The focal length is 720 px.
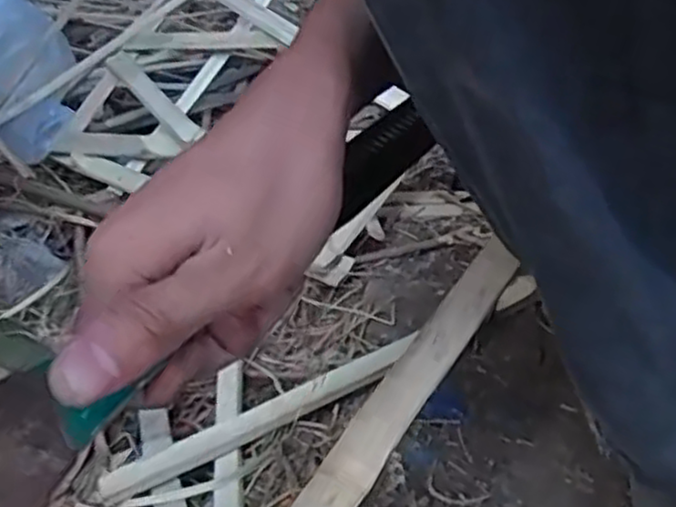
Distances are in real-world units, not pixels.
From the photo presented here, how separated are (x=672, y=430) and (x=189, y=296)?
0.222m

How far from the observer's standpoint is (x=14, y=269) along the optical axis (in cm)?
72.6

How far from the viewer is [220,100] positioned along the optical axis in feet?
3.322

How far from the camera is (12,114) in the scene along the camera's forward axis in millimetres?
792

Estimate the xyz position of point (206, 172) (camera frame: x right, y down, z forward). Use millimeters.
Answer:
(-42, -26, 227)

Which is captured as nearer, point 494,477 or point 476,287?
point 476,287

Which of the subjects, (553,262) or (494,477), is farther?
(494,477)

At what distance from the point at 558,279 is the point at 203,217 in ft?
0.460

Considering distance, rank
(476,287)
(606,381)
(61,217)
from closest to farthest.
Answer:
1. (606,381)
2. (476,287)
3. (61,217)

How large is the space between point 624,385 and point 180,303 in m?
0.194

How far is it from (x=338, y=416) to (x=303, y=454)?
0.133 ft

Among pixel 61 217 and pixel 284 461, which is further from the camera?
pixel 61 217

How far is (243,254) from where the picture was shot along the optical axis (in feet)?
0.741

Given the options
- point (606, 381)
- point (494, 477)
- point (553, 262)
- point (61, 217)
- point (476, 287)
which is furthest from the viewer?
point (61, 217)

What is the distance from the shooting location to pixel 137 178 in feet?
2.744

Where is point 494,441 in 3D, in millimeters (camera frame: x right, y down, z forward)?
(101, 121, 481)

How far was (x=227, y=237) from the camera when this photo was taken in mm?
224

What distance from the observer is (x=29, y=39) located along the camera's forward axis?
818mm

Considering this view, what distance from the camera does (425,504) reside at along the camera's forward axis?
443 mm

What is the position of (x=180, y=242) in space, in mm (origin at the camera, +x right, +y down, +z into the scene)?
(-49, -4, 226)

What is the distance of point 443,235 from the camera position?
667 millimetres

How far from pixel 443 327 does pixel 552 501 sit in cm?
17.1

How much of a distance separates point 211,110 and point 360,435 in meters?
0.741
